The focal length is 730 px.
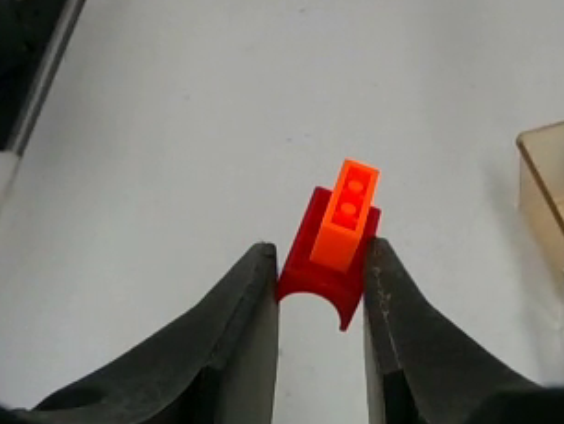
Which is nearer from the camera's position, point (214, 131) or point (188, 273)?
point (188, 273)

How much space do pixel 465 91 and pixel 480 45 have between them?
0.154 feet

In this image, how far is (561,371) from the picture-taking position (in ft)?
1.205

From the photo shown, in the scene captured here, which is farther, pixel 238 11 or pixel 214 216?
pixel 238 11

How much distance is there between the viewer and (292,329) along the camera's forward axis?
0.098 metres

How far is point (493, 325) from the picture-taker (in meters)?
0.390

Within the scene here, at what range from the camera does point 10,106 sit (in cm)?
57.3

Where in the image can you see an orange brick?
(345,212)

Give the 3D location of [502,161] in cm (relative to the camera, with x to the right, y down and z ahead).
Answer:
(13.9, -3.2, 44.9)

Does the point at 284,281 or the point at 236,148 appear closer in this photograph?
the point at 284,281

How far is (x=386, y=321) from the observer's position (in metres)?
0.100

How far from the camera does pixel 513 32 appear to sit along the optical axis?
510mm

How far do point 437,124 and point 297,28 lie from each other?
149mm

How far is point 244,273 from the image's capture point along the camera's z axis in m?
0.126

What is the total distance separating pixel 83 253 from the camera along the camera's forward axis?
0.480 m

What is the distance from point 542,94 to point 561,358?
18.7 cm

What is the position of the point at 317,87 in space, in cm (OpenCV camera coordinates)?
(2.6, -8.9, 51.9)

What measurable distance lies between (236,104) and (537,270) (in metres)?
0.242
